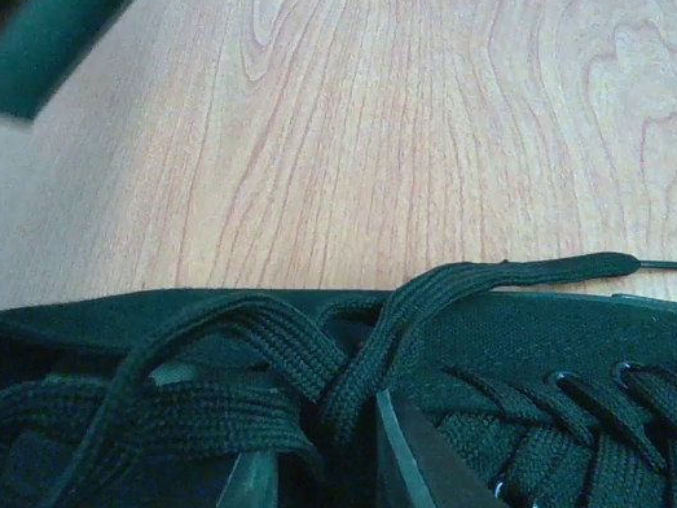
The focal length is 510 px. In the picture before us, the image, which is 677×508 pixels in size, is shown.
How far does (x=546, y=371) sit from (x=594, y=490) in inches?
1.51

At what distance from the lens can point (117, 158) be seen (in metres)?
0.224

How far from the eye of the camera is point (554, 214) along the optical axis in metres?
0.191

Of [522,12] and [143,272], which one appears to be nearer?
[143,272]

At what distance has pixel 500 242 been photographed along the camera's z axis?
0.612 ft

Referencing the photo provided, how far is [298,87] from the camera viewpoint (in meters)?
0.237

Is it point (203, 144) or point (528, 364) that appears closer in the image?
point (528, 364)

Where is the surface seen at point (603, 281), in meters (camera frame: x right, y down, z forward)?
(0.091, 0.010, 0.176)

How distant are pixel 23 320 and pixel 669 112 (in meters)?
0.243

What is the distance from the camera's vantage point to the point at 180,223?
0.666 ft

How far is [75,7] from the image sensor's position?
2.91 inches

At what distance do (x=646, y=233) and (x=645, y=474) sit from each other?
13.9 cm

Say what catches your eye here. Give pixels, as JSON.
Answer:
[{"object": "crossed flat woven laces", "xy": [304, 363]}]

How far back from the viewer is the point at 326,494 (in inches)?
3.66

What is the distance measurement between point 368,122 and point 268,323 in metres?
0.145

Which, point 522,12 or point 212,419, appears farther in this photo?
point 522,12

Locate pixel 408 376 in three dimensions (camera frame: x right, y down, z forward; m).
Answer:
(0.014, 0.025, 0.104)

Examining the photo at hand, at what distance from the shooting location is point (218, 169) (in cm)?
21.6
